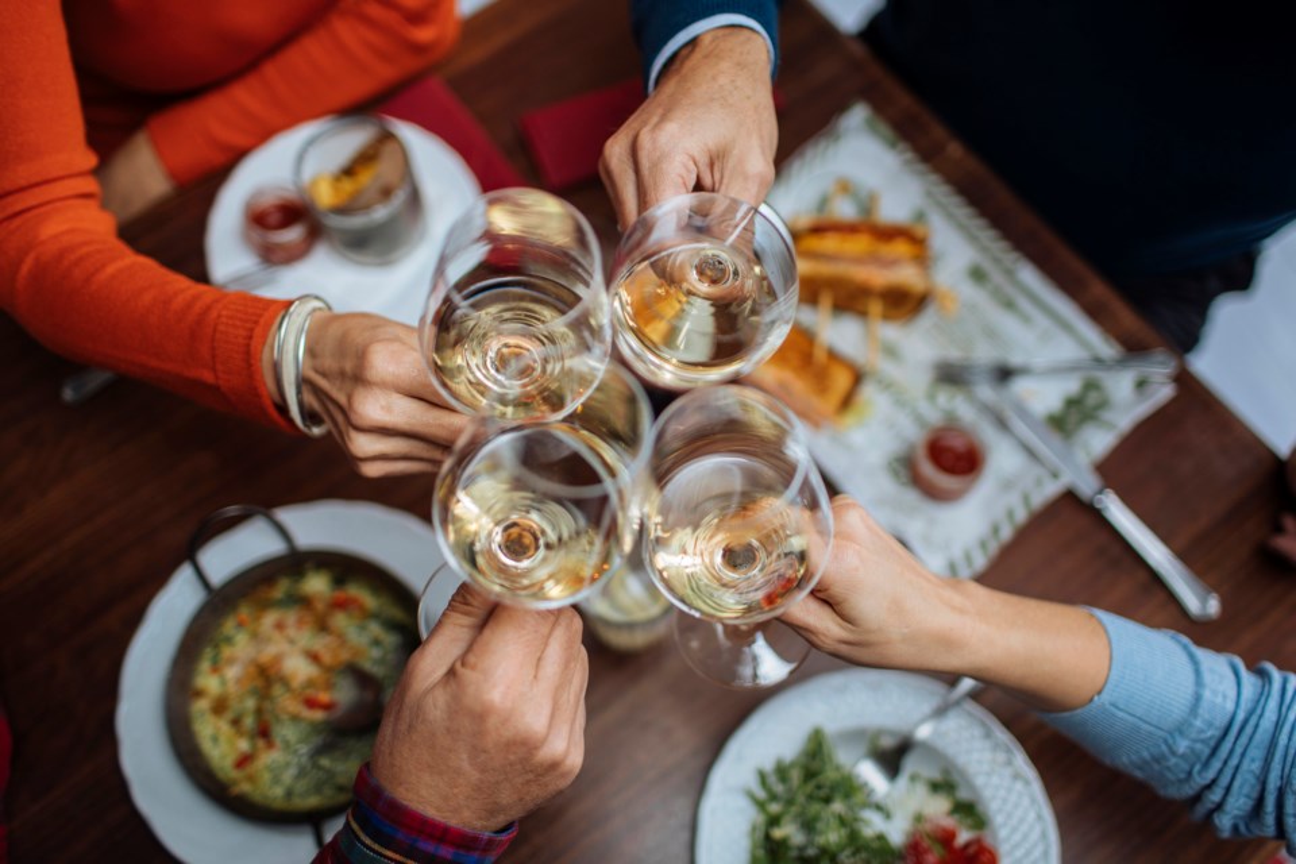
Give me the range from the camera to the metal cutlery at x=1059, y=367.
About 89.9 cm

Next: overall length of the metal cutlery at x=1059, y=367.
About 18.0 cm

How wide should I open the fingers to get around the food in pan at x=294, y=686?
About 15.7 cm

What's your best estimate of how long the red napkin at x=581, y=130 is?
About 19.1 cm

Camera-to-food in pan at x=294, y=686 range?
About 77.3 cm

